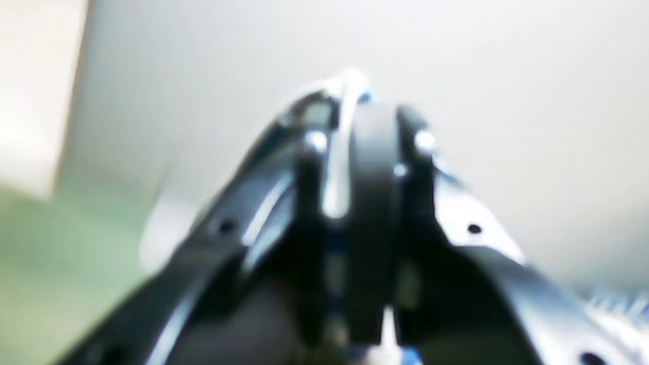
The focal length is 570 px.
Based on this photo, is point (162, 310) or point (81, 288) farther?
point (81, 288)

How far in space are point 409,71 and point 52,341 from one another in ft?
1.21

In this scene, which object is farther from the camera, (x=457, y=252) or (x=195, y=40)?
(x=195, y=40)

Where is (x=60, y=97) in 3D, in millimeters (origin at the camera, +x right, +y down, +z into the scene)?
(-310, -101, 687)

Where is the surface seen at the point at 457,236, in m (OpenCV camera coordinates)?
(0.020, 0.008, 0.084)

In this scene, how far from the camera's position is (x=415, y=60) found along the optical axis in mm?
471

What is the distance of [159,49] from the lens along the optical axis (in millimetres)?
480

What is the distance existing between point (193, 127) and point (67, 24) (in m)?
0.39

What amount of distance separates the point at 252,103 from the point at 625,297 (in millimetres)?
481

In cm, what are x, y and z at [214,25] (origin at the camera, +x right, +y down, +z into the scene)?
(-8.7, -12.6, 46.2)

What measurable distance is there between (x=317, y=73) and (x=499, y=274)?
16.72 inches

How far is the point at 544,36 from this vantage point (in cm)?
44.8

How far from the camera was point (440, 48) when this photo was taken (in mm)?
462

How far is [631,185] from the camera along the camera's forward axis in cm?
54.5

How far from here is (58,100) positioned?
2.243 ft

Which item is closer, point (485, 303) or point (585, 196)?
point (485, 303)

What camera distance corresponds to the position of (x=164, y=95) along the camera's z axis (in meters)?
0.51

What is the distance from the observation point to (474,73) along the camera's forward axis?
1.560 ft

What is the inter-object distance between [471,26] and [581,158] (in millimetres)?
181

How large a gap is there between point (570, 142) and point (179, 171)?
0.38 meters

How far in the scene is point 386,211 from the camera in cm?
9.9
